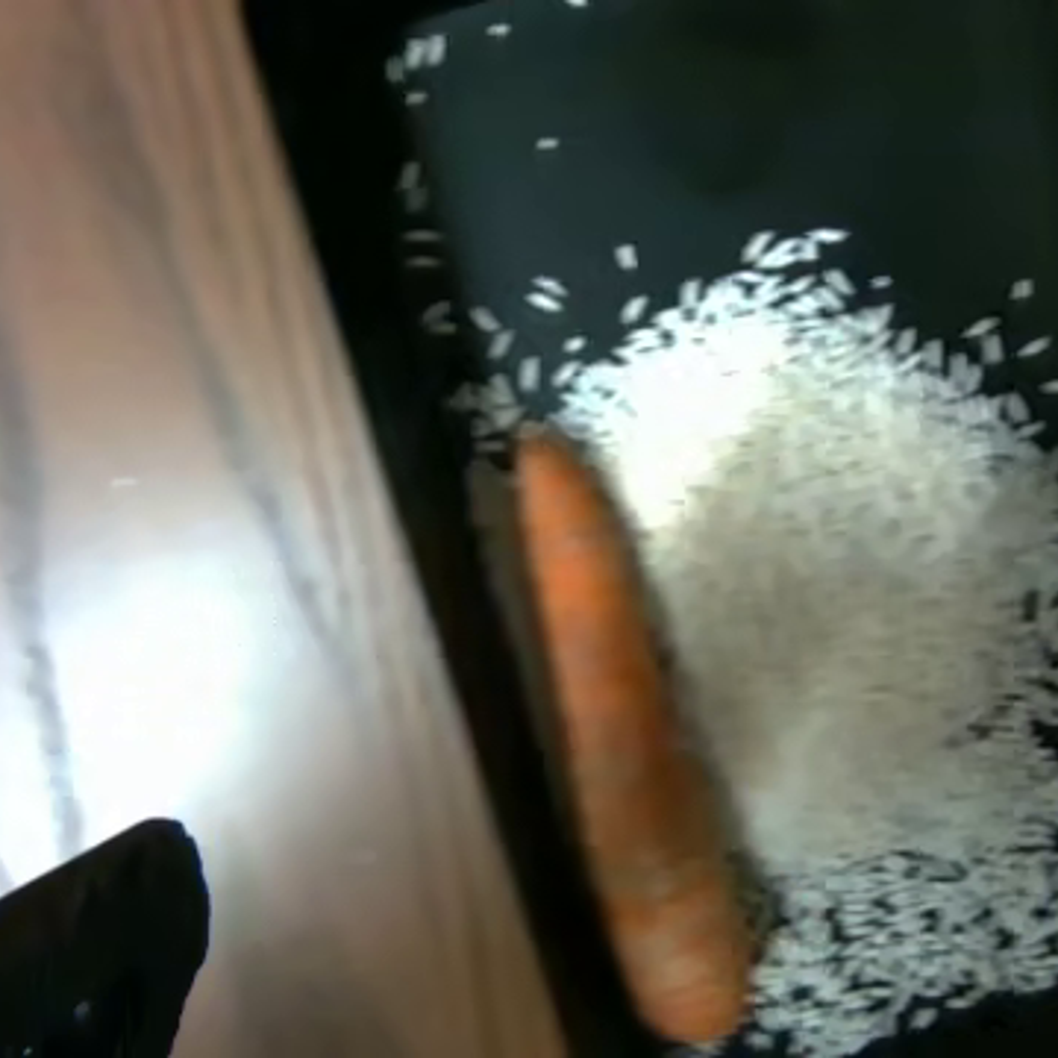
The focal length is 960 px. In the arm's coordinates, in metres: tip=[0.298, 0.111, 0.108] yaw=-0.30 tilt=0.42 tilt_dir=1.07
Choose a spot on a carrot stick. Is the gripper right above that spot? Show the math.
Carrot stick: pixel (633, 794)
Going straight down, the gripper lands at: (597, 680)
Gap right in the image ~ 0.007 m
Gap up in the image ~ -0.022 m
Image right, in the arm's axes = (cos(yaw), sin(yaw)) = (cos(-0.30), sin(-0.30)) = (0.955, -0.296)
Image up, in the arm's axes = (-sin(yaw), cos(yaw)) = (0.296, 0.955)
Move = gap right * image right + gap up * image up = 0.007 * (0.955, -0.296) + (-0.022) * (0.296, 0.955) = (0.000, -0.023) m
New position = tip + move = (0.298, 0.111) + (0.000, -0.023) = (0.298, 0.088) m
Length of the move = sqrt(0.000**2 + (-0.023)**2) = 0.023 m
Lined up (within 0.02 m)? 0.023 >= 0.02, so no
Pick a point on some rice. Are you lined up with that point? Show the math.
Rice: pixel (874, 648)
Going straight down, the gripper lands at: (597, 680)
Gap right in the image ~ 0.062 m
Gap up in the image ~ 0.003 m
Image right, in the arm's axes = (cos(yaw), sin(yaw)) = (cos(-0.30), sin(-0.30)) = (0.955, -0.296)
Image up, in the arm's axes = (-sin(yaw), cos(yaw)) = (0.296, 0.955)
Move = gap right * image right + gap up * image up = 0.062 * (0.955, -0.296) + 0.003 * (0.296, 0.955) = (0.060, -0.015) m
New position = tip + move = (0.298, 0.111) + (0.060, -0.015) = (0.358, 0.096) m
Length of the move = sqrt(0.060**2 + (-0.015)**2) = 0.062 m
Lined up (within 0.02 m)? 0.062 >= 0.02, so no
